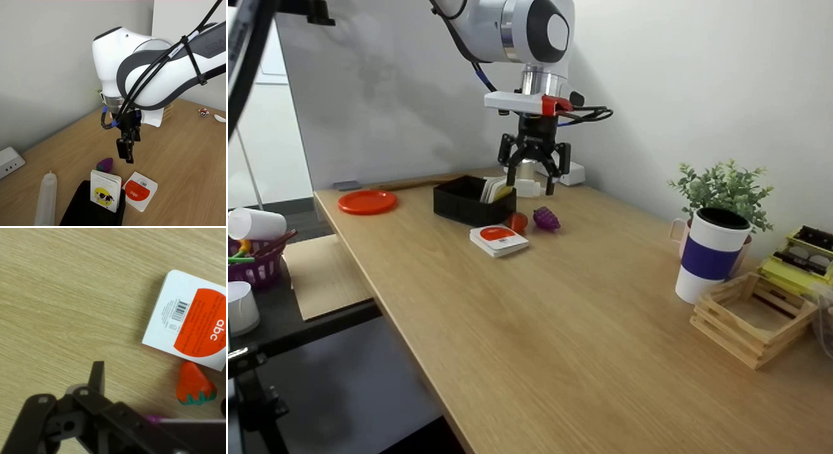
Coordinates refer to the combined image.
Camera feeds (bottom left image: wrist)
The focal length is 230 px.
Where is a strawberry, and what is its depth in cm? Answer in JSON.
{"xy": [194, 382], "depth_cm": 25.1}
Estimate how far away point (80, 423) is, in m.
0.115
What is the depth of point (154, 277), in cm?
27.2
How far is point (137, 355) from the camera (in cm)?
28.6
